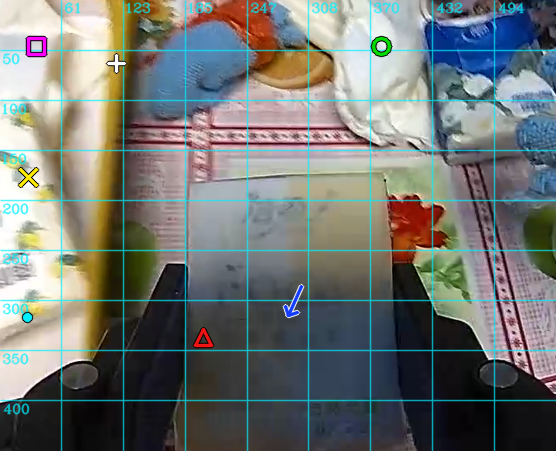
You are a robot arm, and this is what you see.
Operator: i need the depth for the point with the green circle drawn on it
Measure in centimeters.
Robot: 21.1 cm.
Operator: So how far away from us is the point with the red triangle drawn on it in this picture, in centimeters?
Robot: 10.3 cm.
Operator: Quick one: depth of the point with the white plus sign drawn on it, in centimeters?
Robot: 17.3 cm.
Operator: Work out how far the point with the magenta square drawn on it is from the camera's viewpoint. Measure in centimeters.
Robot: 19.2 cm.
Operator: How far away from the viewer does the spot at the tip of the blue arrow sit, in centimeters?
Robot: 10.3 cm.
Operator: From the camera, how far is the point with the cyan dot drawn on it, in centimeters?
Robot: 14.7 cm.
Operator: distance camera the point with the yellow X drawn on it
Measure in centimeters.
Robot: 15.4 cm.
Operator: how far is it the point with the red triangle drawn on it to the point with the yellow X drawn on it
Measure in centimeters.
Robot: 9.0 cm.
